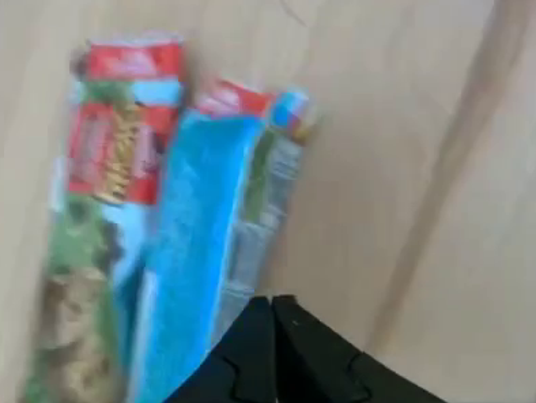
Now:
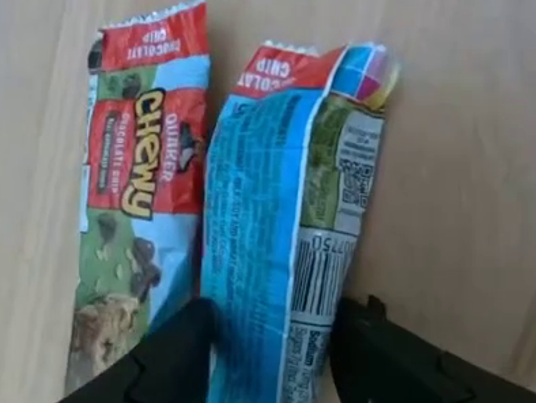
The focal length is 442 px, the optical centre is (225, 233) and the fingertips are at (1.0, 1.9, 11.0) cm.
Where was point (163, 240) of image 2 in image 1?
[130, 224]
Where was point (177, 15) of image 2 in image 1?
[158, 47]
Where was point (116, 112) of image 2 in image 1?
[97, 115]
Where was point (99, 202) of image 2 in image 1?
[77, 189]
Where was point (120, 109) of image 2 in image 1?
[101, 113]
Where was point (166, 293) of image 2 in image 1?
[129, 267]
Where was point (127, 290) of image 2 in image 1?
[92, 263]
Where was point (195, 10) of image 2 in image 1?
[173, 45]
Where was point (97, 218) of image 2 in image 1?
[70, 202]
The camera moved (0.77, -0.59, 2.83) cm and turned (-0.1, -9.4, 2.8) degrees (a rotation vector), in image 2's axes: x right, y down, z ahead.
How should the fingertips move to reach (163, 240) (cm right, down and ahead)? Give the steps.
Match in image 1: (130, 224)
Lens distortion: small
Without the rotation = (130, 224) rotated by (0.1, 9.4, -2.8) degrees = (204, 226)
Shift in x = 204 - 163 = 41 px
Pixels from centre = 204 - 225 = -21 px
Depth = (focal length × move right - pixels from centre × move ahead) / shift = (442 × 0.77 - (-21) × 2.83) / 41 = (340.34 - (-59.43)) / 41 = 399.77 / 41 = 9.8 cm
Right of the camera = (x - centre x) × depth / focal length = (163 - 225) × 9.8 / 442 = -1.4 cm
Down from the camera = (y - centre y) × depth / focal length = (240 - 233) × 9.8 / 442 = 0.2 cm
Offset = (right, down, depth) - fingertips = (-1.4, 0.2, 9.8) - (1.0, 1.9, 11.0) = (-2.4, -1.7, -1.2) cm
Between the fingers? no
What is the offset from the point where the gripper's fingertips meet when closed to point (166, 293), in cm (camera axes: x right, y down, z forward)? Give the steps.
Match in image 1: (129, 267)
Lens distortion: small
Without the rotation = (129, 267) rotated by (0.1, 9.4, -2.8) degrees = (205, 268)
Shift in x = 205 - 166 = 39 px
Pixels from centre = 205 - 225 = -20 px
Depth = (focal length × move right - pixels from centre × move ahead) / shift = (442 × 0.77 - (-20) × 2.83) / 39 = (340.34 - (-56.6)) / 39 = 396.94 / 39 = 10.2 cm
Right of the camera = (x - centre x) × depth / focal length = (166 - 225) × 10.2 / 442 = -1.4 cm
Down from the camera = (y - centre y) × depth / focal length = (293 - 233) × 10.2 / 442 = 1.4 cm
Offset = (right, down, depth) - fingertips = (-1.4, 1.4, 10.2) - (1.0, 1.9, 11.0) = (-2.4, -0.5, -0.8) cm
Between the fingers? maybe
